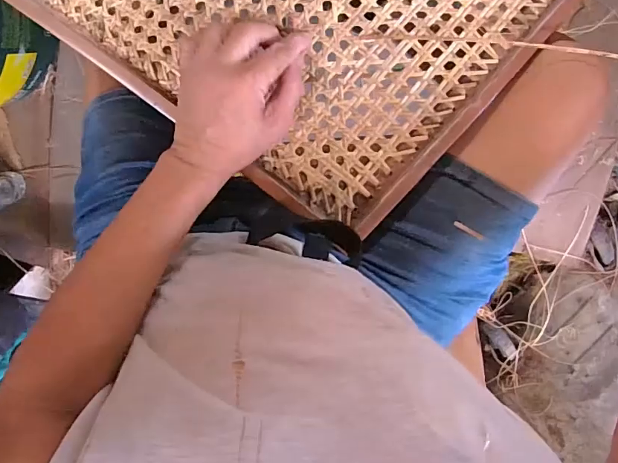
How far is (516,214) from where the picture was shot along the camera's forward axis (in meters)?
0.402

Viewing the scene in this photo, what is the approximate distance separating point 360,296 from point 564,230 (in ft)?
2.641

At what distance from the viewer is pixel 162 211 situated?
31.5cm

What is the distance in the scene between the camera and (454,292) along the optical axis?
439mm

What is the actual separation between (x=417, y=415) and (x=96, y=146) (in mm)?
454

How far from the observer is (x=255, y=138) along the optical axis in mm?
336

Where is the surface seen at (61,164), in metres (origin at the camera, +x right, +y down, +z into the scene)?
(-0.495, -0.143, 0.821)

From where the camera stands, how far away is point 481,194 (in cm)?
40.4

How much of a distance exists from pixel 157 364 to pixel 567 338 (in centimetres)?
116.1

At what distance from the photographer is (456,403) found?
28.9 centimetres

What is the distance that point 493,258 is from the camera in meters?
0.438

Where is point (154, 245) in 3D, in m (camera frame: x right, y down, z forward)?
(-0.110, 0.009, 0.313)

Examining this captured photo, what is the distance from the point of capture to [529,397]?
1.056 meters

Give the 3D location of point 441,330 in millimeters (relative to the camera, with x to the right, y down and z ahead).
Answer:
(138, 101, 453)

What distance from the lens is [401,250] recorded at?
433 millimetres
